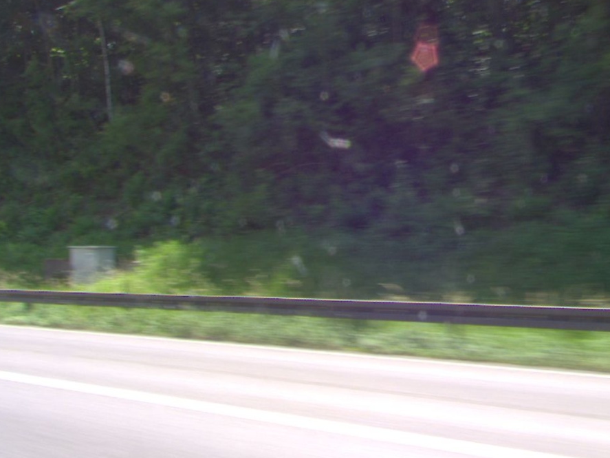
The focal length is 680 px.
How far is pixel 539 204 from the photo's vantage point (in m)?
14.9

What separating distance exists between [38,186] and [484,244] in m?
24.6

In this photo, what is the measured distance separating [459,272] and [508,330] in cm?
355

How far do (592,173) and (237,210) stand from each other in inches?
385

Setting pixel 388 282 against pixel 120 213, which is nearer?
pixel 388 282

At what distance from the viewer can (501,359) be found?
30.0 ft

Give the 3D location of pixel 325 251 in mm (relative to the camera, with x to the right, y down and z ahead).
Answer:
(518, 522, 16257)

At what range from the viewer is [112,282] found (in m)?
18.8

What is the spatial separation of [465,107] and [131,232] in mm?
11782

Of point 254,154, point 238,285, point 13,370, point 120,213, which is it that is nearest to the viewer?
point 13,370

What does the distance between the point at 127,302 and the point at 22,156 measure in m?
23.8

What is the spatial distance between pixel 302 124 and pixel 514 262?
1021 cm

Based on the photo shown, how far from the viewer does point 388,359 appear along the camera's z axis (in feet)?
32.0

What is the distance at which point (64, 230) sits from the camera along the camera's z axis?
27879 mm

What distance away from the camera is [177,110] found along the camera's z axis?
2902cm

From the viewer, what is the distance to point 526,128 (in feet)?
52.7

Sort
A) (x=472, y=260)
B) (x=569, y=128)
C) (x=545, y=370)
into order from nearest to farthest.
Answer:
(x=545, y=370)
(x=472, y=260)
(x=569, y=128)

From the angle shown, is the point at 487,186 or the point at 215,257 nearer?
the point at 487,186

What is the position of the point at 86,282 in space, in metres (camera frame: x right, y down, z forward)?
(-5.72, 1.39, 19.00)

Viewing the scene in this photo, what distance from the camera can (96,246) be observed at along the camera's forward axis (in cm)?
2072

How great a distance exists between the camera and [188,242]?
69.4 ft

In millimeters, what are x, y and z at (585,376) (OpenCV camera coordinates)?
(3456, 1744, 7910)

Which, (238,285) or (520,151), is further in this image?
(520,151)
